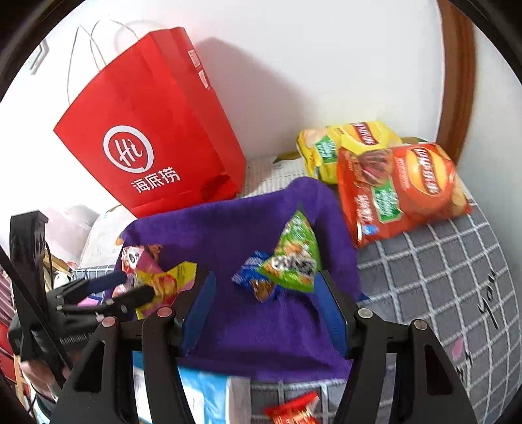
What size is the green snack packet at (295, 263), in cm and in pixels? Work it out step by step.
Physical span: about 5.6 cm
Edges: (282, 286), (314, 233)
Span in pixels = sqrt((314 - 282)^2 + (286 - 233)^2) = 62 px
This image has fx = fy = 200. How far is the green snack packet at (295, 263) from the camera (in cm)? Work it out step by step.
Depth = focal length * physical span / span in pixels = 200 * 5.6 / 62 = 18.1 cm
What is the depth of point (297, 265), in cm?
17.4
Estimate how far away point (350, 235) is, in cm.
19.5
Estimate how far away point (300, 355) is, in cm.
15.3
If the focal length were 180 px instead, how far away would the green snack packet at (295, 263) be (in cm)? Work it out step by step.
Depth = focal length * physical span / span in pixels = 180 * 5.6 / 62 = 16.3 cm
